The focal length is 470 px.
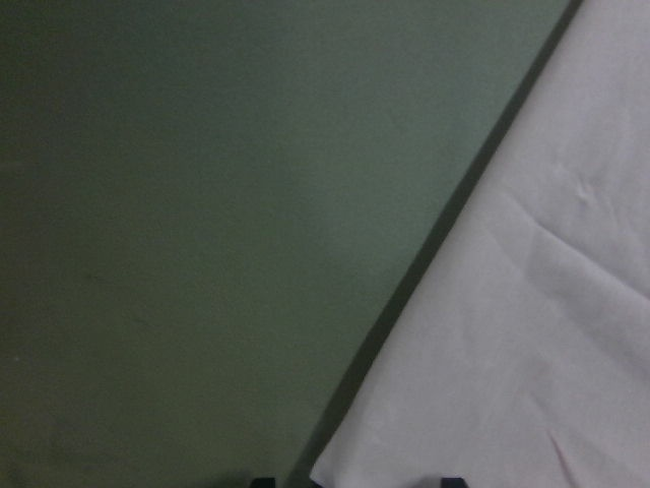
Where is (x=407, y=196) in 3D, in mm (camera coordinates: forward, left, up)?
(165, -29, 17)

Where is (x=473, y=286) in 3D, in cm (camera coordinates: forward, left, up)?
(16.6, -5.2, -1.4)

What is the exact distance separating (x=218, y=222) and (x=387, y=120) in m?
0.068

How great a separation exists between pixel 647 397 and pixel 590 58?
126 mm

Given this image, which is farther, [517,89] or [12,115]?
[517,89]

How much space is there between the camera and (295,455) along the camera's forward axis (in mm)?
159

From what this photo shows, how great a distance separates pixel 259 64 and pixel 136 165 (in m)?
0.053

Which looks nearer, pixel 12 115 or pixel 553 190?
pixel 12 115

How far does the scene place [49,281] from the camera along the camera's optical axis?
15.0cm

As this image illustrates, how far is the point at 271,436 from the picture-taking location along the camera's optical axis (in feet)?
0.518

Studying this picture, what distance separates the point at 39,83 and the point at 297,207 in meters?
0.091

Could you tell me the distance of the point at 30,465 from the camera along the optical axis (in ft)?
0.489

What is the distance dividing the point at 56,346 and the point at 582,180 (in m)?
0.189

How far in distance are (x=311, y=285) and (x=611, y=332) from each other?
0.366 ft

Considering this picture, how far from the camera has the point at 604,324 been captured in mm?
172

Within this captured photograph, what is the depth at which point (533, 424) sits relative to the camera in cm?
16.8

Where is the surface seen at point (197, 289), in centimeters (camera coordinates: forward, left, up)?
(15.6, 4.2, -1.4)

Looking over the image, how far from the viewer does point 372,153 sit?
164 mm

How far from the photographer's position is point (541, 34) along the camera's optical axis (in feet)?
0.562

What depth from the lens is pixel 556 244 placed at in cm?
17.0
